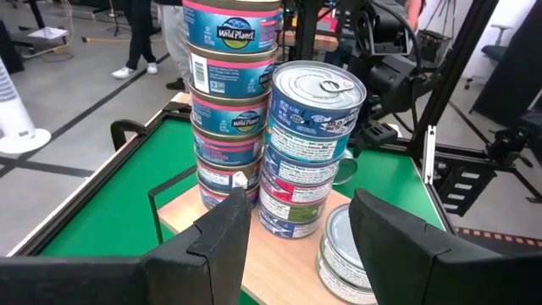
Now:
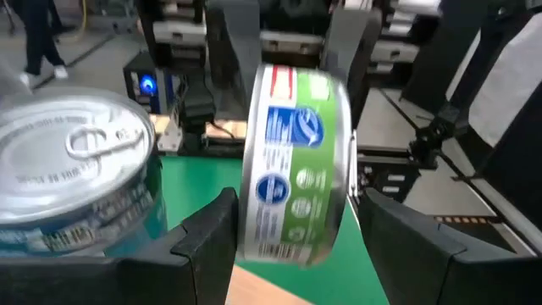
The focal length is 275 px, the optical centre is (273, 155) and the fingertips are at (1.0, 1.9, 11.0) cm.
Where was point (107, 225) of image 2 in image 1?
[346, 125]
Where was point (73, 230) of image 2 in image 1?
[338, 122]
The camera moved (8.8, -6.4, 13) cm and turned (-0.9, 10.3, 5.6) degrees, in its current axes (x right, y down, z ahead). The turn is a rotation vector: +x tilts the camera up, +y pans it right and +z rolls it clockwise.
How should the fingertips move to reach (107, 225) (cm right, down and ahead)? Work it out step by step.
Same point in image 1: (346, 125)
Lens distortion: small
Corrected for the turn = (346, 125) rotated by (0.9, -10.3, -5.6) degrees = (292, 117)
Parallax in x = 292 - 107 = 185 px
Pixels from centre = 292 - 273 = 19 px
Depth = (focal length * move right - pixels from centre * move ahead) / parallax = (275 * 8.8 - 19 * 13) / 185 = (2420 - 247) / 185 = 2173 / 185 = 11.7 cm
Right of the camera = (x - centre x) * depth / focal length = (107 - 273) * 11.7 / 275 = -7.1 cm
Down from the camera = (y - centre y) * depth / focal length = (225 - 155) * 11.7 / 275 = 3.0 cm
From the fingertips = (right, down, depth) - fingertips = (-7.1, 3.0, 11.7) - (1.0, 1.9, 11.0) = (-8.1, 1.1, 0.7) cm
Would closing now pinch that exact spot? no
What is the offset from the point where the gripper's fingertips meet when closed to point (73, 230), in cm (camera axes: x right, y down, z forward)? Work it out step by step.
Same point in image 1: (338, 122)
Lens distortion: small
Corrected for the turn = (338, 122) rotated by (0.9, -10.3, -5.6) degrees = (284, 115)
Parallax in x = 284 - 73 = 211 px
Pixels from centre = 284 - 273 = 11 px
Depth = (focal length * move right - pixels from centre * move ahead) / parallax = (275 * 8.8 - 11 * 13) / 211 = (2420 - 143) / 211 = 2277 / 211 = 10.8 cm
Right of the camera ≈ -8.0 cm
Down from the camera ≈ 3.0 cm
From the fingertips = (right, down, depth) - fingertips = (-8.0, 3.0, 10.8) - (1.0, 1.9, 11.0) = (-9.0, 1.1, -0.2) cm
Would closing now pinch that exact spot? no
